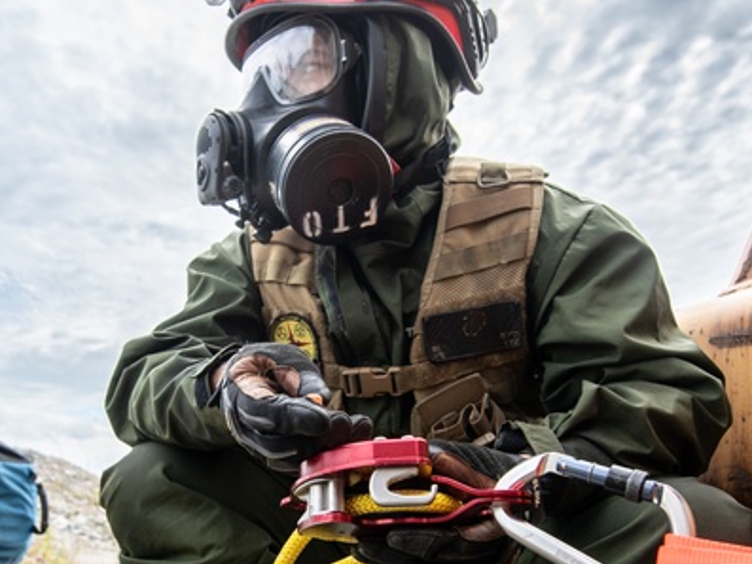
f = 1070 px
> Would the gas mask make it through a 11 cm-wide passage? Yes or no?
No.
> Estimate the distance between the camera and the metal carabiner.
Maybe 63.4 cm.
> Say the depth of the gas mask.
Approximately 100.0 cm.
